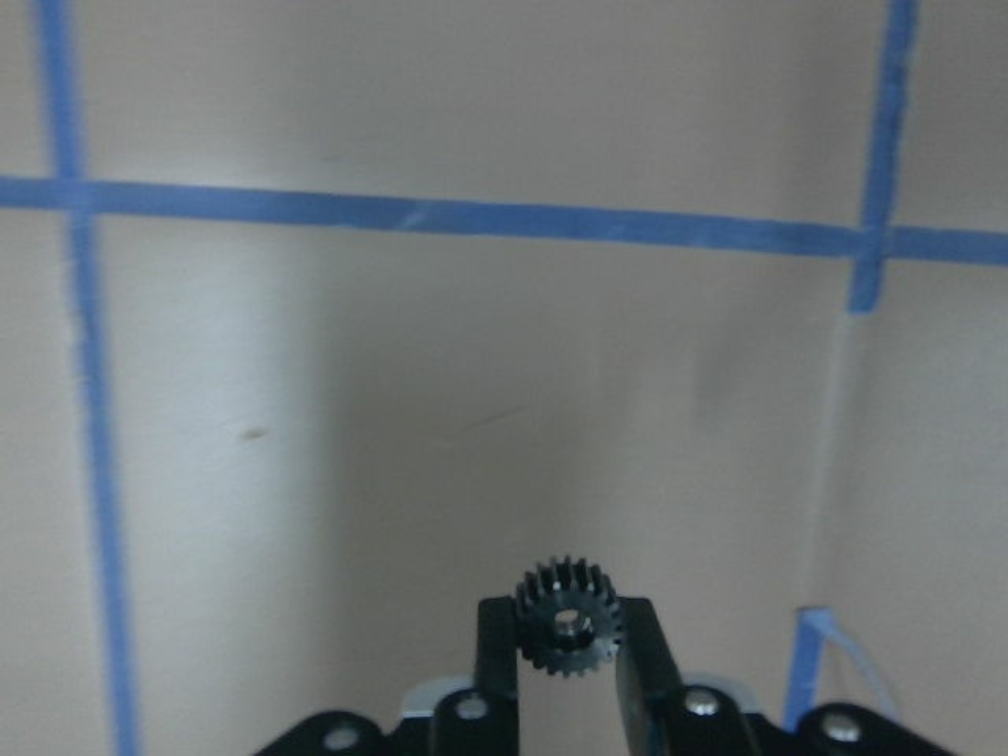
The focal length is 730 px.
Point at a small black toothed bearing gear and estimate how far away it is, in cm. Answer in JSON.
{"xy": [564, 602], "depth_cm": 15.6}
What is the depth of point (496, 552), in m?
0.270
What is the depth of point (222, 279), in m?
0.248
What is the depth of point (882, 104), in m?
0.231
